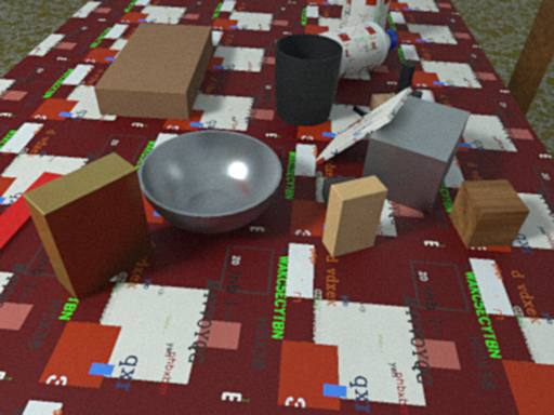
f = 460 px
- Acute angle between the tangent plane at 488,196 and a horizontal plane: 0 deg
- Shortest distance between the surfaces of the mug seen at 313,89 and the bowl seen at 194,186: 0.114m
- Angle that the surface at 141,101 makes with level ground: 90 deg
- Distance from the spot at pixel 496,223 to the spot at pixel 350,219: 0.139m
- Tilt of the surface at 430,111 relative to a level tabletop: 0 deg
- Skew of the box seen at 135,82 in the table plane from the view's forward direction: 0 deg
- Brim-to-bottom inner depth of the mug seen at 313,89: 0.086m
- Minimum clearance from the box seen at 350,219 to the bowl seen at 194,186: 0.049m
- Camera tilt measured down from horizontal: 42 deg
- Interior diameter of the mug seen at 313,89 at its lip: 0.078m
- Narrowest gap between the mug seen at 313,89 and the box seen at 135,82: 0.107m
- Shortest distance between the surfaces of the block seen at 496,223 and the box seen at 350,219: 0.090m
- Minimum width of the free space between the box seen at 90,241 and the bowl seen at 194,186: 0.012m
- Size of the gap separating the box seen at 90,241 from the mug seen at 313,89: 0.252m
